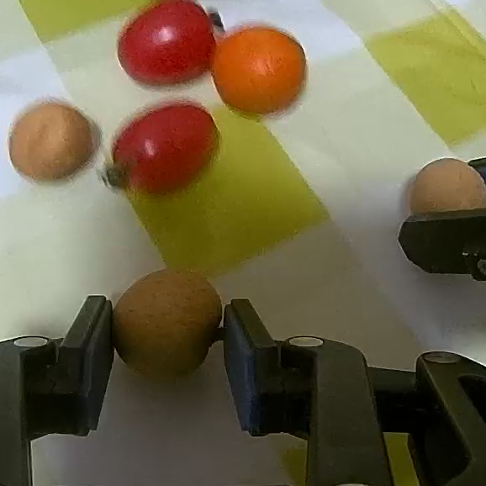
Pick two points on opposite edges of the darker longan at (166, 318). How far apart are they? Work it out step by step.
Actual size ≈ 2.7 cm
Opposite edges: (160, 380), (172, 269)
Size in pixels = √((172 − 160)² + (380 − 269)²) = 112 px
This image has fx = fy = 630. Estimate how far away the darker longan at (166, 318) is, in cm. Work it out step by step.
Depth = focal length × actual size ÷ size in pixels = 630 × 2.7 ÷ 112 = 15.2 cm
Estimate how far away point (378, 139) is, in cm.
22.0
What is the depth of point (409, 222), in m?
0.177
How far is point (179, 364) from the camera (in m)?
0.143
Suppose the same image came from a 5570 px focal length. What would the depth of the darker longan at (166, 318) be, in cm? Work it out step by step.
Depth = focal length × actual size ÷ size in pixels = 5570 × 2.7 ÷ 112 = 134.3 cm
